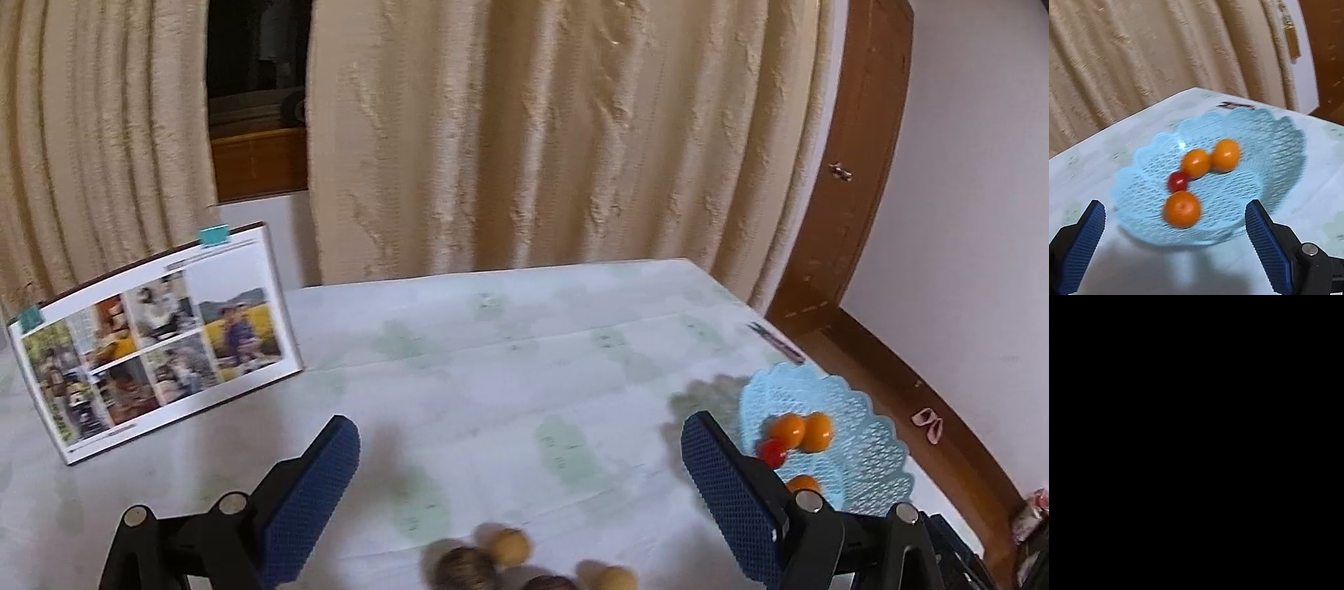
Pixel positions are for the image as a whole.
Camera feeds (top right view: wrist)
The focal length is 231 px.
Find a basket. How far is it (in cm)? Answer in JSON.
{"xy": [1273, 139], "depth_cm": 25.8}
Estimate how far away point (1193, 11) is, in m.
0.768
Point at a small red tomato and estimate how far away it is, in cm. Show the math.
Pixel: (1178, 182)
Edge pixels: (1167, 183), (1189, 179)
Apparent size = sqrt((1189 - 1167)^2 + (183 - 179)^2) = 22 px
True size ≈ 2.8 cm
Depth = focal length * true size / apparent size = 231 * 2.8 / 22 = 29.4 cm
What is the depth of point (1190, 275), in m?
0.185
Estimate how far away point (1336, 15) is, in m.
1.234
